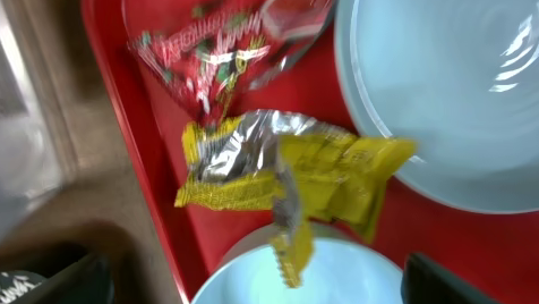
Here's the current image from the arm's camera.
Q: If the red strawberry-cake wrapper located at [228, 10] were picked up and set down at the bowl located at [479, 18], which way would it have moved across the image: left or right?
[1] right
[2] left
A: 1
Q: In this view, are the fingertips located to the left of the red tray located at [520, 254]?
[1] No
[2] Yes
A: 2
Q: To head to the bowl located at [479, 18], should the red tray located at [520, 254] move down or up in the image?
[1] down
[2] up
A: 2
